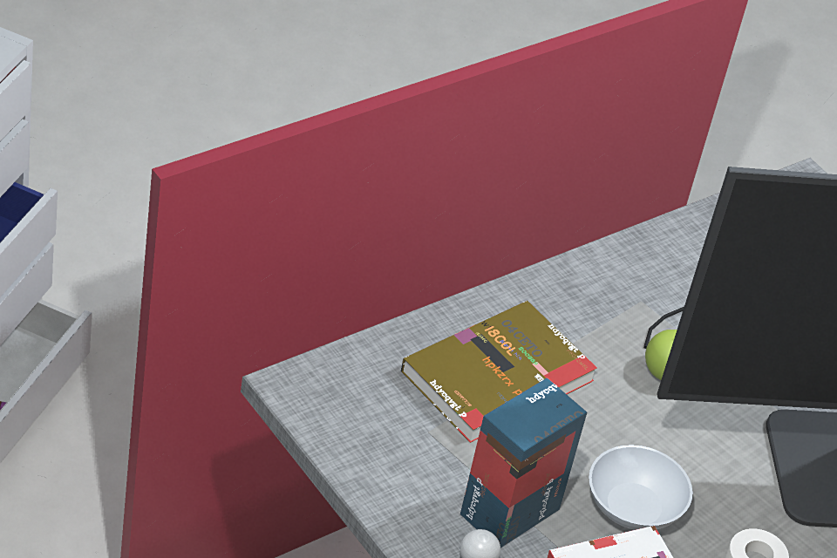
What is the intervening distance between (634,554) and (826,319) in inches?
12.78

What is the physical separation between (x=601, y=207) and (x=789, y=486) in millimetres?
696

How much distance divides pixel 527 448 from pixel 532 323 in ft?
1.16

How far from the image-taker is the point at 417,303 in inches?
118.99

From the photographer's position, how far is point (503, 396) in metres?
2.56

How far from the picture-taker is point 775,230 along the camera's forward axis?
2307 millimetres

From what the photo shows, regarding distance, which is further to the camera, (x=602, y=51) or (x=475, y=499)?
(x=602, y=51)

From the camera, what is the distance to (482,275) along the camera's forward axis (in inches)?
120.91

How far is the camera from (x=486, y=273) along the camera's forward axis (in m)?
3.07

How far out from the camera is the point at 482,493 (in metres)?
2.41

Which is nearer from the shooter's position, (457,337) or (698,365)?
(698,365)

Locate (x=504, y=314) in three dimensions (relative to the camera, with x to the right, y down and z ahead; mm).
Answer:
(101, 41, 2658)

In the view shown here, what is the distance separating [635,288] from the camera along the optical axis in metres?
2.76

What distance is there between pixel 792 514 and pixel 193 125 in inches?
65.88

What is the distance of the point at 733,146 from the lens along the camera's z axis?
4.06 m

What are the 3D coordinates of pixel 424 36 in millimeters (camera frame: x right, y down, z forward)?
(10, -445, 4159)

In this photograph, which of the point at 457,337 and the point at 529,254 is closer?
the point at 457,337
